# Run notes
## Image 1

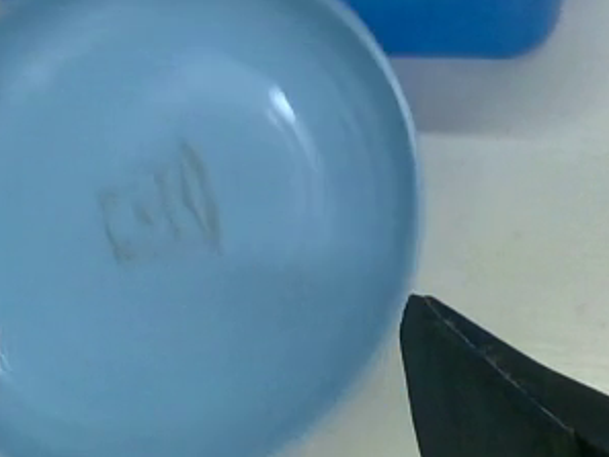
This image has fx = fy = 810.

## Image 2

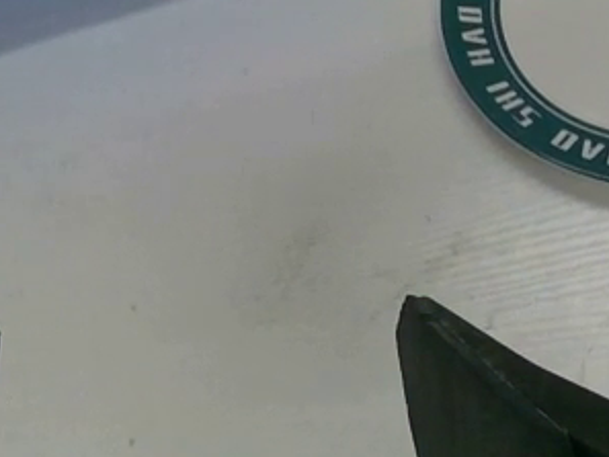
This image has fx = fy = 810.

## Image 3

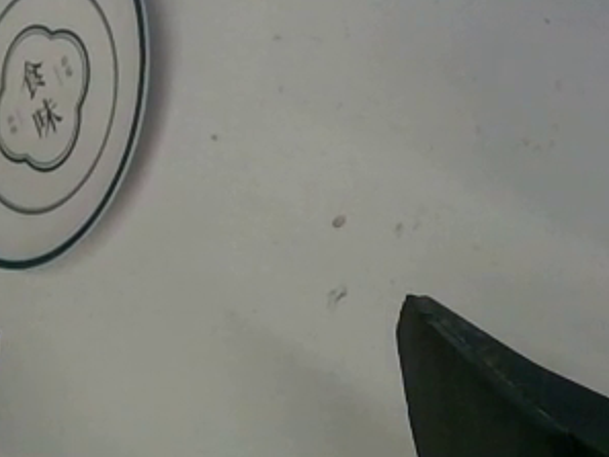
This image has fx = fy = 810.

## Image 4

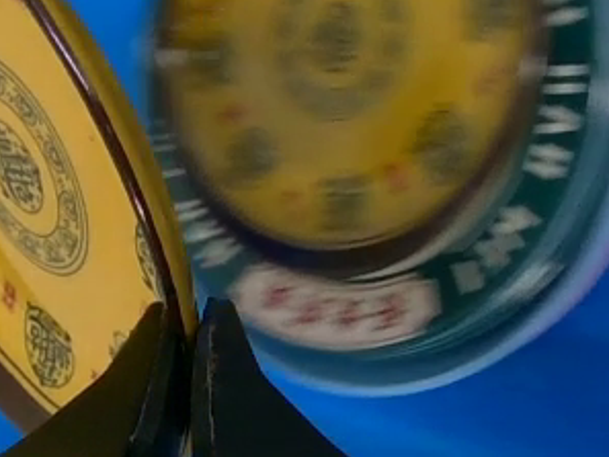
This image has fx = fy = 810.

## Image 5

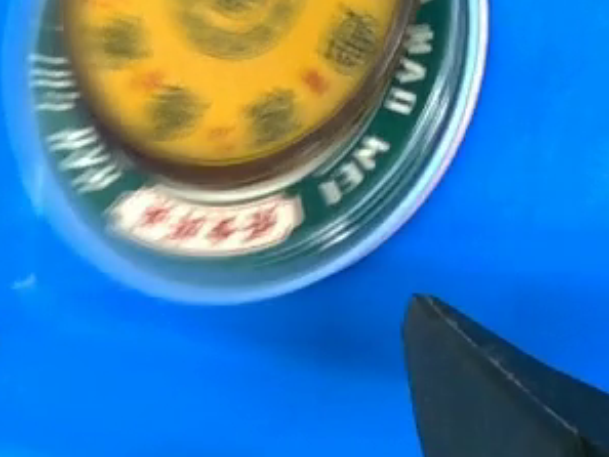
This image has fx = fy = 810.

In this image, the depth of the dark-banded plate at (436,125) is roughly 29.4 centimetres.
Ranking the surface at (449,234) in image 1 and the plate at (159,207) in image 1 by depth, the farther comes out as the surface at (449,234) in image 1.
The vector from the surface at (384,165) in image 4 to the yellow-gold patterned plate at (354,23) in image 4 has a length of 4.7 centimetres.
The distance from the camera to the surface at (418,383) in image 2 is 13.7 centimetres.
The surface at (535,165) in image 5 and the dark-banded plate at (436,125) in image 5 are 4.8 centimetres apart.
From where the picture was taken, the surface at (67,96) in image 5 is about 33.7 centimetres away.
